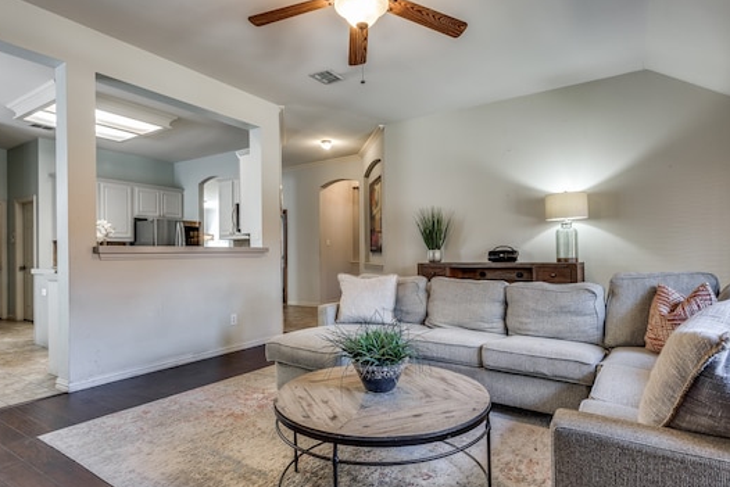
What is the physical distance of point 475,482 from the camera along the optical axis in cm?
179

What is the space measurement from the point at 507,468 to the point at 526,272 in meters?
2.71

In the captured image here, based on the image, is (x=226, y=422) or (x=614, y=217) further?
(x=614, y=217)

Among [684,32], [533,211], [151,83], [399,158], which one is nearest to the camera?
[684,32]

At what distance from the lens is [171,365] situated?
151 inches

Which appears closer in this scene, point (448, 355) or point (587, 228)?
point (448, 355)

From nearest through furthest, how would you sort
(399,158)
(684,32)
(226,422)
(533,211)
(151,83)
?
(226,422) → (684,32) → (151,83) → (533,211) → (399,158)

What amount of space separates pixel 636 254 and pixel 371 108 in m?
3.30

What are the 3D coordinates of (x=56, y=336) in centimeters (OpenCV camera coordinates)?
(-254, 77, 355)

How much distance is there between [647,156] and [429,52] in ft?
7.75

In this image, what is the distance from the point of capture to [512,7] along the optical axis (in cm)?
299

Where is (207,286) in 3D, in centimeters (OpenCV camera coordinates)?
(-154, 43, 420)

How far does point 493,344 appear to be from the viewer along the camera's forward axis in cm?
258

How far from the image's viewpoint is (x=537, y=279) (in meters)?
4.21

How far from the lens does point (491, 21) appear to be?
3171mm

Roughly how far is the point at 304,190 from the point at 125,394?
552 cm

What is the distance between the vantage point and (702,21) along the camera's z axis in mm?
2856

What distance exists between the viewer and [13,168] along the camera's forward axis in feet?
23.0

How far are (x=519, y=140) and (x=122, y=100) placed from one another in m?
4.37

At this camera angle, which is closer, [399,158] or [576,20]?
[576,20]

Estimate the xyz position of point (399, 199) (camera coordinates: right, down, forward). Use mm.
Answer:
(463, -589, 5667)

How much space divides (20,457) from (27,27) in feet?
9.11

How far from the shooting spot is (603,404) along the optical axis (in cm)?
163
